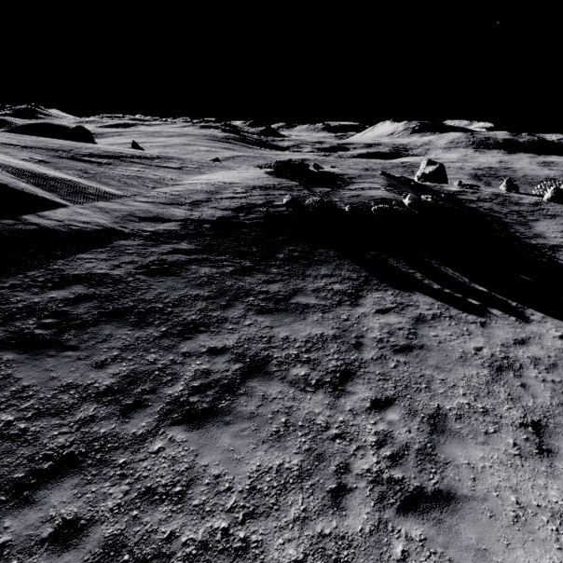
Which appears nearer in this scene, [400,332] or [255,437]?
[255,437]

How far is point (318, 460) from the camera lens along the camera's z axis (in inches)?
215

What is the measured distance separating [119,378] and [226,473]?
10.1 feet

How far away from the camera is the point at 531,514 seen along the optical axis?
4.99 meters

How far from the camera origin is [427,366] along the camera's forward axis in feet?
26.2

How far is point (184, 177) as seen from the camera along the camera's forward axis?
22186mm

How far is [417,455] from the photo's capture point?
5.74 metres

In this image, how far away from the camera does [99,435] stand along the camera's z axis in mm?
5233

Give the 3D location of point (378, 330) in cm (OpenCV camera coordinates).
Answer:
(300, 151, 926)

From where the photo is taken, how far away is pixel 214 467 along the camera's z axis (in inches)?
200

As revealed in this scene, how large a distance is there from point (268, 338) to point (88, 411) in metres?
4.36

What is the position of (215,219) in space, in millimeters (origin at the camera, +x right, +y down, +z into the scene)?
(-3466, -3268, 15621)

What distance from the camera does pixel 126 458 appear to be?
16.4 feet

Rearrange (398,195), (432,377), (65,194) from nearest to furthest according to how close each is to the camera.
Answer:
1. (432,377)
2. (65,194)
3. (398,195)

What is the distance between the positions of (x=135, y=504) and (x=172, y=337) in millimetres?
3839

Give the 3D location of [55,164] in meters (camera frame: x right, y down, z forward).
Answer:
(-14.92, -7.73, 19.38)

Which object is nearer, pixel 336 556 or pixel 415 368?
pixel 336 556

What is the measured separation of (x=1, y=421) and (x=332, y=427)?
5.99 m

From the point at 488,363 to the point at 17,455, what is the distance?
10590 mm

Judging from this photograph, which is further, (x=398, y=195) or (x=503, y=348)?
(x=398, y=195)

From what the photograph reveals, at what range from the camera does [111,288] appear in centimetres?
893

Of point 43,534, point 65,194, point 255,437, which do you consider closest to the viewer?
point 43,534

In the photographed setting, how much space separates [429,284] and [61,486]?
12533 mm
